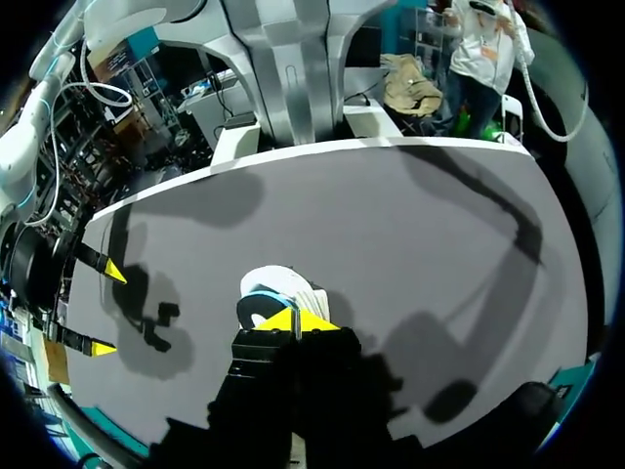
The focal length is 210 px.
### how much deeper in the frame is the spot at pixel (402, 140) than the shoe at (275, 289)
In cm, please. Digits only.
25.0

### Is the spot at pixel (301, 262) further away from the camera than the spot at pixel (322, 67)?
No

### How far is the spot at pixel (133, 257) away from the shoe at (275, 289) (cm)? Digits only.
41.3

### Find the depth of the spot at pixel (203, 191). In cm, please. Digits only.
39.7

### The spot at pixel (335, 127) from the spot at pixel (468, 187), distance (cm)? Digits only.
55.0

